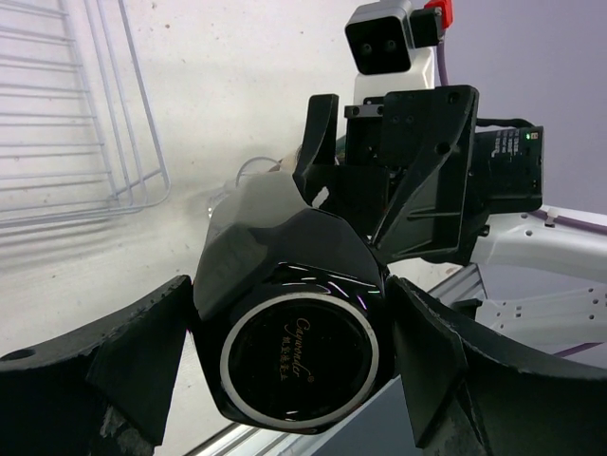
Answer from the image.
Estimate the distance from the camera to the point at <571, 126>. Around 67.4 centimeters.
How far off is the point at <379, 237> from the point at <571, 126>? Around 68.6 centimeters.
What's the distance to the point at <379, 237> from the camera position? Around 19.2 centimeters.
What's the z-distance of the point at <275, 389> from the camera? Around 12.0 centimeters.
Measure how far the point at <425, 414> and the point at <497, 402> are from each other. Around 2.6 centimeters.
